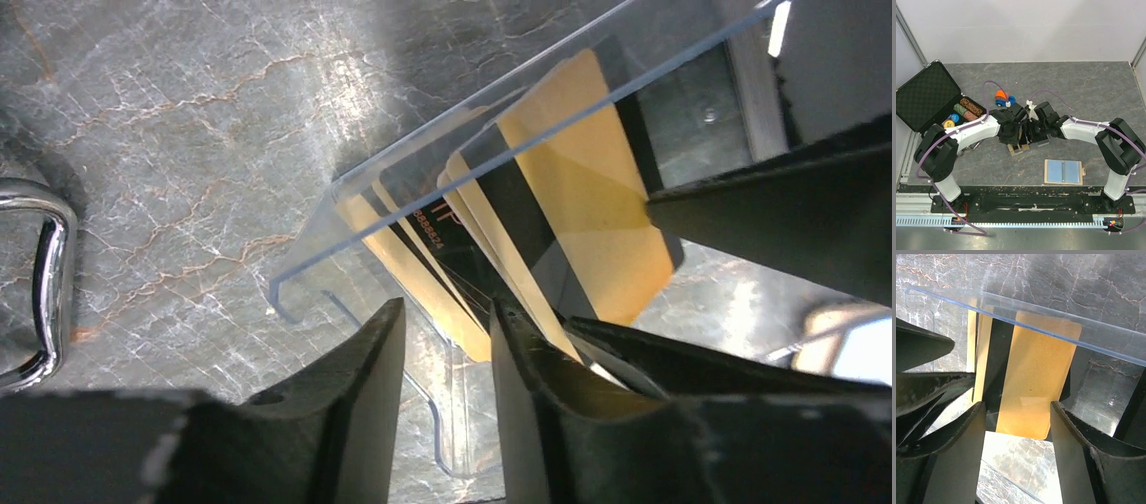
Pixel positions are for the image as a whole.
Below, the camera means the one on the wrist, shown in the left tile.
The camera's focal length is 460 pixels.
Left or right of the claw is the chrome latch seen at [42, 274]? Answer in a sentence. Relative to my fingers, the chrome latch seen at [42, 274] is on my left.
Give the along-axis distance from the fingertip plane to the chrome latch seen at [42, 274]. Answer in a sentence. Moving straight along its axis, the tool tip reaches the level of the chrome latch seen at [42, 274] after 20 millimetres.
